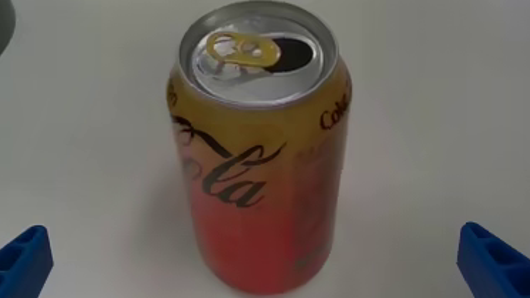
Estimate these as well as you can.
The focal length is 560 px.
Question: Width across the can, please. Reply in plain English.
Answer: Roughly 63 millimeters.

